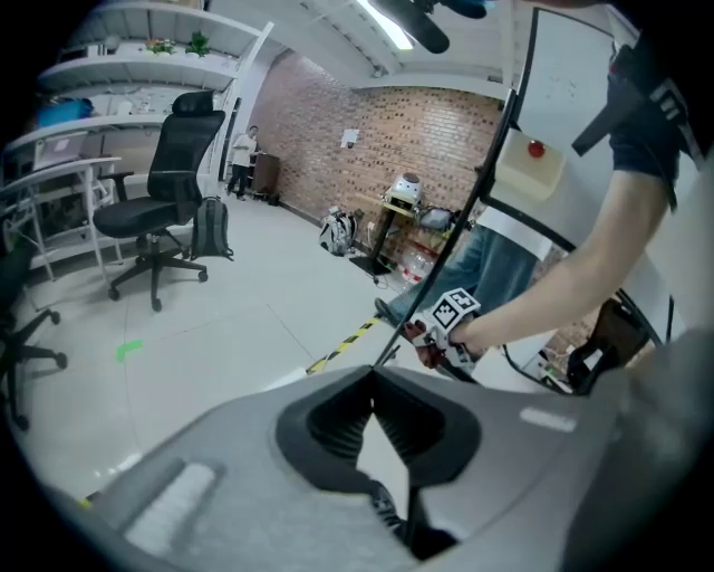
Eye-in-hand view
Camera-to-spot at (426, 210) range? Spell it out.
One hundred thirty-one centimetres.
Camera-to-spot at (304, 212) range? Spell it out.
Two hundred seventy-two centimetres.
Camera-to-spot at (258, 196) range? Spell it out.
Three hundred two centimetres.
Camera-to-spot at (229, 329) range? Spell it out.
Sixty-six centimetres.
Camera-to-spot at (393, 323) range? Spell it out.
One hundred thirteen centimetres.
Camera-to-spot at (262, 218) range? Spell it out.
Two hundred eighteen centimetres.
